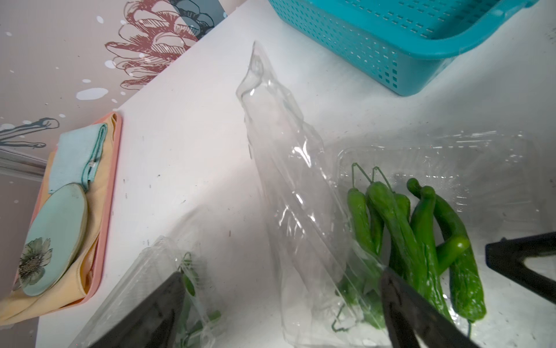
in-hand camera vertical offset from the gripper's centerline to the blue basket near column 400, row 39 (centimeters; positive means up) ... +10
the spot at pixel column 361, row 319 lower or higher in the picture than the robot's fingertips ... lower
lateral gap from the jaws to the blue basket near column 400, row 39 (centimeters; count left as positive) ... -9
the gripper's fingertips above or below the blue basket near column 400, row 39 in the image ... below
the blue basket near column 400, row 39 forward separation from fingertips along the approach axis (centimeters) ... 11
